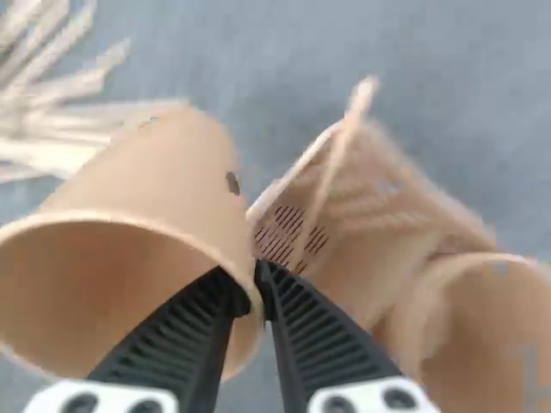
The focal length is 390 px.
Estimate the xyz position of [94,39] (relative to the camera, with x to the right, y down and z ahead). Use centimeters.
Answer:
(-14.6, -13.6, 32.4)

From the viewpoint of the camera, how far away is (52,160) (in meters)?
0.31

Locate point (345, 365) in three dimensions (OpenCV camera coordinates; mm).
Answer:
(16, 36, 87)

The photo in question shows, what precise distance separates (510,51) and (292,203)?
0.26 meters

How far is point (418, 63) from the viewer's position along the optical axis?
1.185 ft

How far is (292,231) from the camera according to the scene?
32.6cm

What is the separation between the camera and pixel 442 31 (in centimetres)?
36.8

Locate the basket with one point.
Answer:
(387, 215)

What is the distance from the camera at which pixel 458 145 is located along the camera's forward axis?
35.8 cm

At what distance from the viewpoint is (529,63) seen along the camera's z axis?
0.38m

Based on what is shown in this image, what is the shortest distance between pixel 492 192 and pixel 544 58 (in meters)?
0.15

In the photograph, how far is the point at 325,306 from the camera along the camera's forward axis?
10.8 cm

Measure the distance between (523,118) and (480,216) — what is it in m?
0.11

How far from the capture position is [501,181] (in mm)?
361

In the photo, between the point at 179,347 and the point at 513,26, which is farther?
the point at 513,26

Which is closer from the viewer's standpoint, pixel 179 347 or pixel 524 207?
pixel 179 347

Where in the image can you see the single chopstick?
[340,155]

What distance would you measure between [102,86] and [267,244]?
188mm
